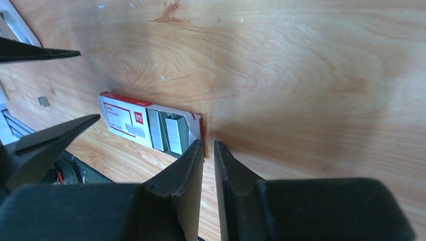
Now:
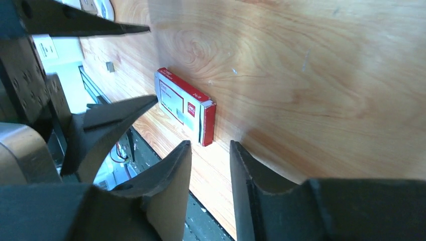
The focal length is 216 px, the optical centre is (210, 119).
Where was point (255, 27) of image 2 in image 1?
[171, 40]
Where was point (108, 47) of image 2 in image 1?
[38, 82]
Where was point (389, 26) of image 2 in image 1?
[248, 26]
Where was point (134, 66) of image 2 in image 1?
[71, 94]
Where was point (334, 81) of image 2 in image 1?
[230, 69]
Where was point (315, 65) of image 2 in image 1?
[216, 60]
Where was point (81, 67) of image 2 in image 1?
[5, 110]
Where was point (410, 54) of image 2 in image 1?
[263, 42]
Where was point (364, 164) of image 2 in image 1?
[263, 123]
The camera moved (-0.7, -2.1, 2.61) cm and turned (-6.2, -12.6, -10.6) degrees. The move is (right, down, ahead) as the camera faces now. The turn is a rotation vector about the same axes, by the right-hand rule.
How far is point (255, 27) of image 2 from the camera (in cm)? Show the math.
Match in image 1: (171, 40)
Lens distortion: small
Corrected for the turn = (171, 40) rotated by (6.2, 12.6, 10.6) degrees = (236, 11)
Disparity in x = 236 − 255 = -19 px
Pixels from centre = 236 − 210 = 26 px
Depth = (focal length × move right − pixels from centre × move ahead) ÷ disparity = (216 × (-0.7) − 26 × 2.61) ÷ (-19) = (-151.2 − 67.86) ÷ (-19) = -219.06 ÷ (-19) = 11.5 cm
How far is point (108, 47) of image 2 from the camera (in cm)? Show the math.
Match in image 1: (38, 82)
Lens distortion: small
Corrected for the turn = (38, 82) rotated by (6.2, 12.6, 10.6) degrees = (111, 40)
Disparity in y = 40 − 47 = -7 px, too small to triangulate
Estimated depth ≈ 33.7 cm
